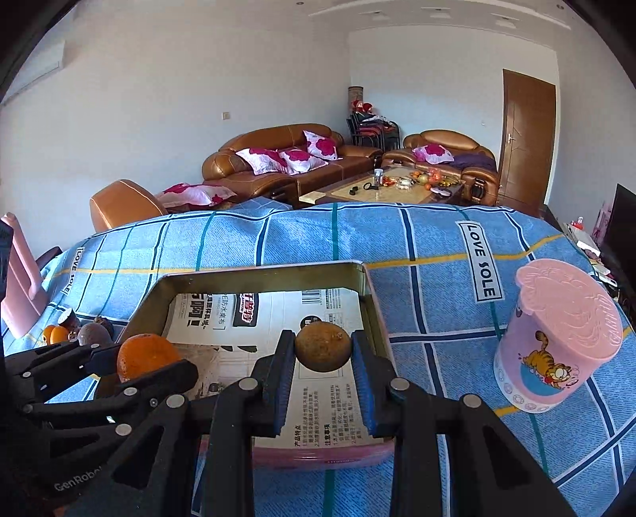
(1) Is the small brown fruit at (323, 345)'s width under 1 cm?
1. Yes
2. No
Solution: 2
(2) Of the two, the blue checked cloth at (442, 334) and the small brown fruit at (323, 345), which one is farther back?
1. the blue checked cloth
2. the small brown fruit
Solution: 1
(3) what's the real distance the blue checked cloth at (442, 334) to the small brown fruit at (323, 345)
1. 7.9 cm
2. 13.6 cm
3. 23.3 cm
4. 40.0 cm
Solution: 2
